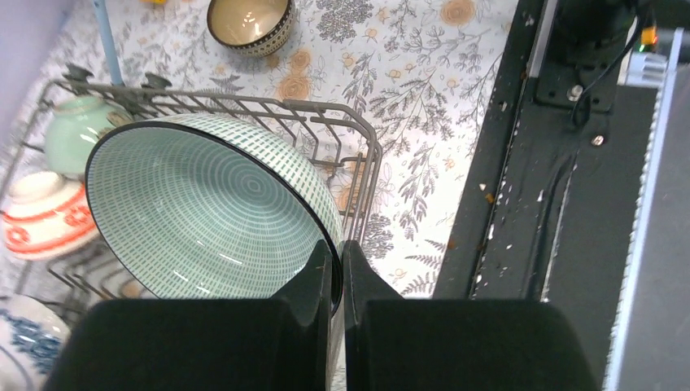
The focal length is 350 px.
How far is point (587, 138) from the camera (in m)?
0.345
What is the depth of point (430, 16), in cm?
42.4
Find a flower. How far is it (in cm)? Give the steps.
Position in the image: (295, 85)
Edge pixels: (278, 86), (310, 88)
Size in pixels = √((310 − 278)² + (88 − 86)²) = 32 px
Real size ≈ 4.3 cm
Depth = focal length × real size / size in pixels = 350 × 4.3 / 32 = 47.0 cm
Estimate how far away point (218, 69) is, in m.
0.487
